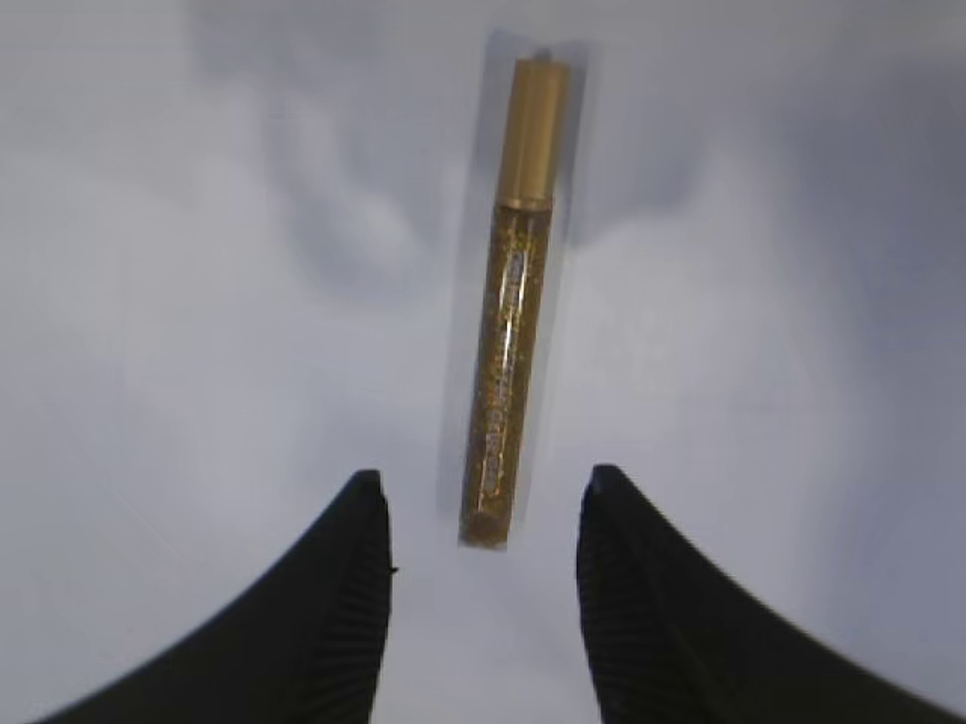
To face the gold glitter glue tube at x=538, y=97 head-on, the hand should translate 0.6in right and 2.1in up.
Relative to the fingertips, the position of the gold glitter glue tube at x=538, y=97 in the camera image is higher.
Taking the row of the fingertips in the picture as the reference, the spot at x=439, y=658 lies below it.
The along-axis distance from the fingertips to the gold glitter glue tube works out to 2.8in.
